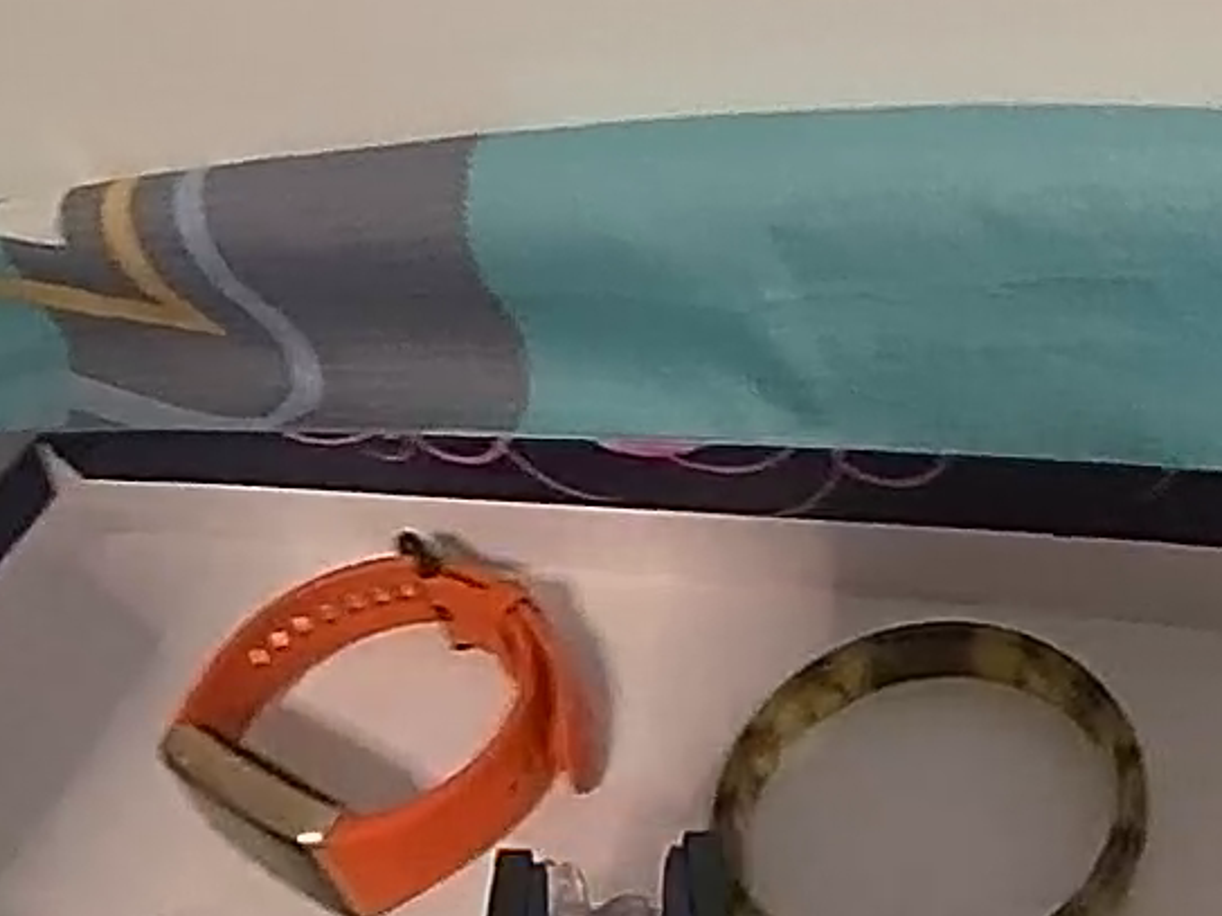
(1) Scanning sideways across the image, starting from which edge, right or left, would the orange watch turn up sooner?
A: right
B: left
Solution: B: left
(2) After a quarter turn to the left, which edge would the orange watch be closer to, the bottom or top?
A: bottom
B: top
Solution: A: bottom
